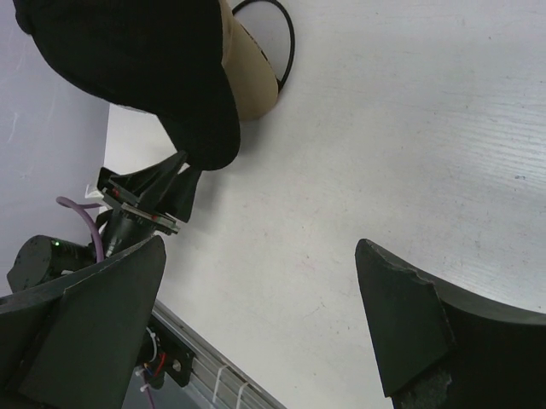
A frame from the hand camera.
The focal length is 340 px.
In the actual world, the spot at pixel (143, 139) is how far from the tan cap at (248, 81)?
A. 21cm
B. 48cm
C. 14cm
D. 32cm
D. 32cm
In this picture, how far from the camera is the tan cap at (248, 81)?
A. 52cm
B. 35cm
C. 24cm
B. 35cm
Calculate the distance from the spot at pixel (368, 312) to the spot at pixel (525, 216).
A. 15cm
B. 21cm
B. 21cm
From the camera, how far is the spot at pixel (211, 286)?
A. 102cm
B. 72cm
C. 50cm
C. 50cm
What's nearer the camera in this picture, the spot at pixel (490, 175) or the spot at pixel (344, 354)?
A. the spot at pixel (490, 175)
B. the spot at pixel (344, 354)
A. the spot at pixel (490, 175)
For this image, determine the depth of the spot at pixel (143, 139).
A. 89cm
B. 60cm
B. 60cm
Is the spot at pixel (525, 216) in front of the spot at pixel (368, 312), as seen from the camera?
A. No
B. Yes
A. No
Now find how far the spot at pixel (411, 303) is from the spot at pixel (344, 354).
A. 31cm
B. 8cm
C. 16cm
D. 4cm
A. 31cm
